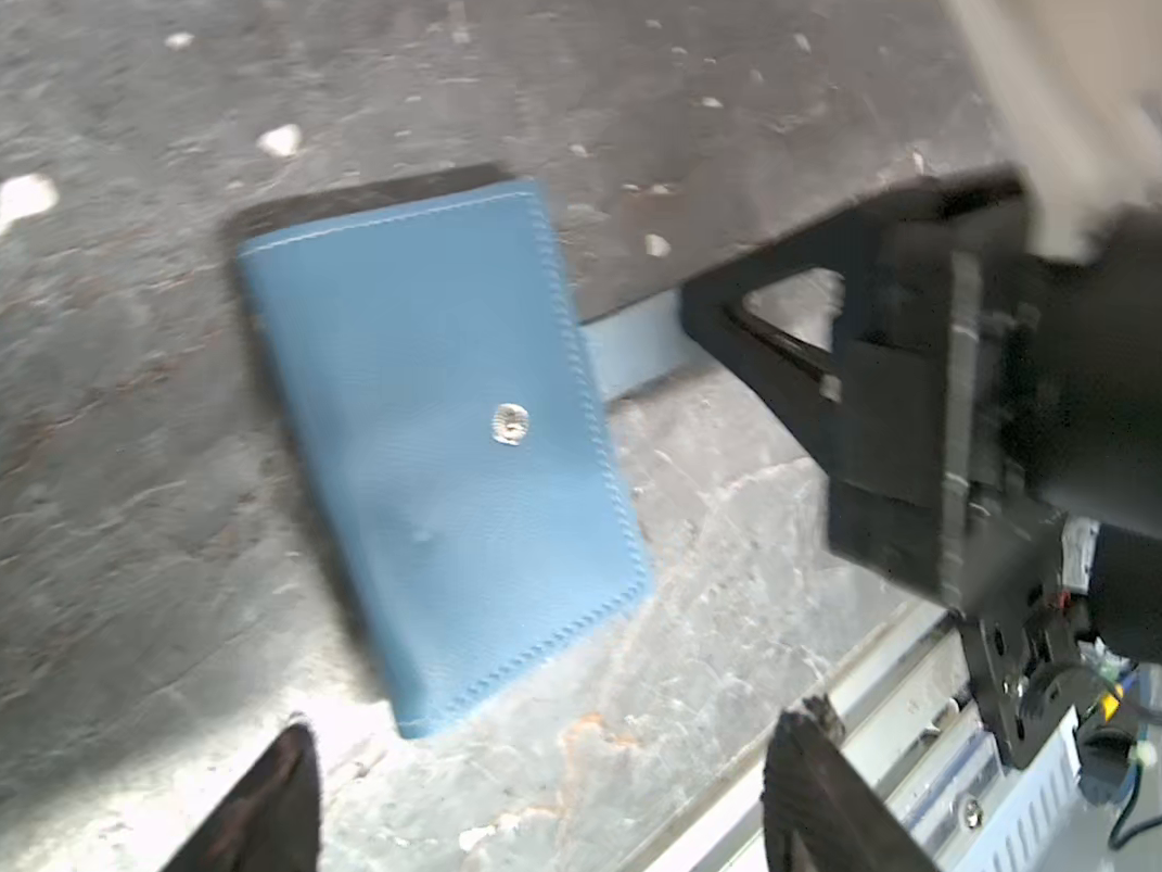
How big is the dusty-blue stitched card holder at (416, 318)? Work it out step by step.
Actual span ≈ 10.5 cm
Edges: (383, 208), (529, 667)
Span in the image = √((529 - 383)² + (667 - 208)²) = 482 px
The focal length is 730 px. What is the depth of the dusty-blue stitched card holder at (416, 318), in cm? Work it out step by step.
Depth = focal length · actual span / span in the image = 730 · 10.5 / 482 = 15.9 cm
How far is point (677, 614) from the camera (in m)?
0.219
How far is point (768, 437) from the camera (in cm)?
24.6
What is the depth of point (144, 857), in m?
0.140
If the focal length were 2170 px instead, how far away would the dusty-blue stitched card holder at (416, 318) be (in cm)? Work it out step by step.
Depth = focal length · actual span / span in the image = 2170 · 10.5 / 482 = 47.3 cm
